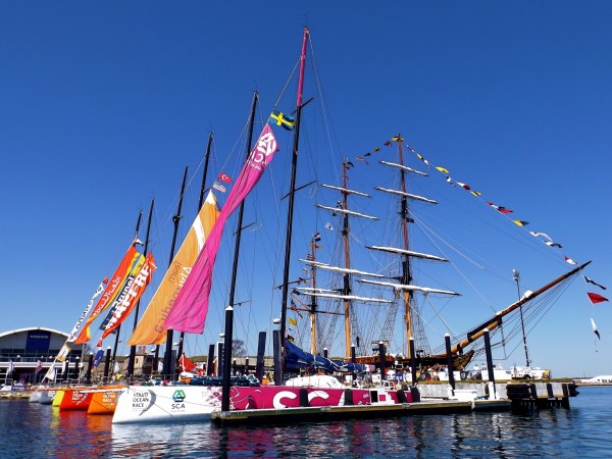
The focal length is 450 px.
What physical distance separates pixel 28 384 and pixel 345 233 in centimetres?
5751

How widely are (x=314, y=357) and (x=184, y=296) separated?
9.33m

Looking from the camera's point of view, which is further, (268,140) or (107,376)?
(107,376)

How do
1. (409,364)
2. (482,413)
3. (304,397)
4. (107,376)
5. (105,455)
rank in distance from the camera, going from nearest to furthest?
(105,455) → (304,397) → (482,413) → (107,376) → (409,364)

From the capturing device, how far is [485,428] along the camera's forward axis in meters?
23.6

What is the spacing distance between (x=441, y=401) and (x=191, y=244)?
65.4 ft

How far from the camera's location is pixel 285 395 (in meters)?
25.3

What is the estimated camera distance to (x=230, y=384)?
2319 cm

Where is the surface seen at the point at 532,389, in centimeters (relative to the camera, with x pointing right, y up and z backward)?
(1765, -1241, -3531)

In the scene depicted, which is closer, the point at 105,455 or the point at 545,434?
the point at 105,455

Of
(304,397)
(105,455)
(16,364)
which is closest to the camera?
(105,455)

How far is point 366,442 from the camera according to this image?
19141mm

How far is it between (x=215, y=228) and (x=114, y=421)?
11.4 m

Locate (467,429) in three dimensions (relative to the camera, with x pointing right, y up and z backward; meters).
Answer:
(8.27, -10.25, -23.23)

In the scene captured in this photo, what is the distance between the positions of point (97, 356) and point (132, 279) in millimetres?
13330

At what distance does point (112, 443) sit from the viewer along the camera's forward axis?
18609 millimetres

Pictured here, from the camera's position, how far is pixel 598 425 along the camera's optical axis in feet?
85.9

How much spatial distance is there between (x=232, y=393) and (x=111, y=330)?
18.4 m

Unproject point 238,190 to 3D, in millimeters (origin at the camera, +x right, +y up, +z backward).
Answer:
(-4028, 2332, -26969)

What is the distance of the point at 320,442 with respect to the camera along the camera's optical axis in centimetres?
1891

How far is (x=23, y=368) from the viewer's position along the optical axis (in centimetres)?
7975

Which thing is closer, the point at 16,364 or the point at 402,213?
the point at 402,213

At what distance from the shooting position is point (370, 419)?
2672 cm
